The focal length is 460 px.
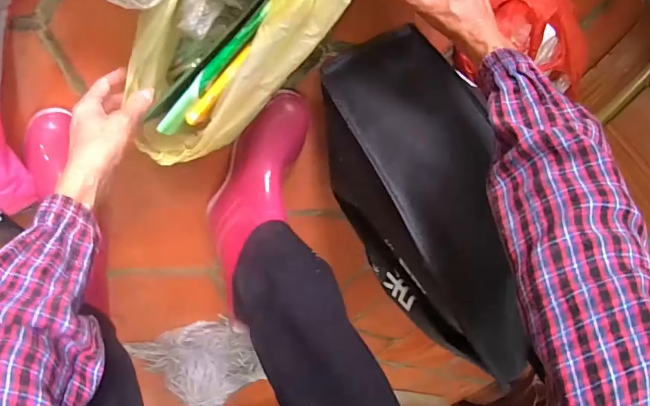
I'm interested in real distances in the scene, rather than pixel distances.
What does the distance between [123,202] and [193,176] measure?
0.102m

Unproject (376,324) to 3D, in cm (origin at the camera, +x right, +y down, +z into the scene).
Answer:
(13.3, 29.6, 110.0)

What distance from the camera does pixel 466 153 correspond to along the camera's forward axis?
445mm

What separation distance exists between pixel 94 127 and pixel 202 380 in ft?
2.210

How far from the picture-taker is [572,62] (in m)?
0.552

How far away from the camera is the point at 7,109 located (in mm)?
399

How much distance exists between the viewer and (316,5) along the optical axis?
0.325 meters

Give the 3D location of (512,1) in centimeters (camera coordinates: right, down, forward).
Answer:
(24.9, -25.1, 50.2)

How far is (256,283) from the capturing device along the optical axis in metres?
0.430

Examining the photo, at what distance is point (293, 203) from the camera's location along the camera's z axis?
672 millimetres

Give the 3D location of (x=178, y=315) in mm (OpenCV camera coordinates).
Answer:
(-265, 206, 786)

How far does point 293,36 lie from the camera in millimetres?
338

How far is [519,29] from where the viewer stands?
0.513 meters

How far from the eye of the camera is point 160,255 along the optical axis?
648mm
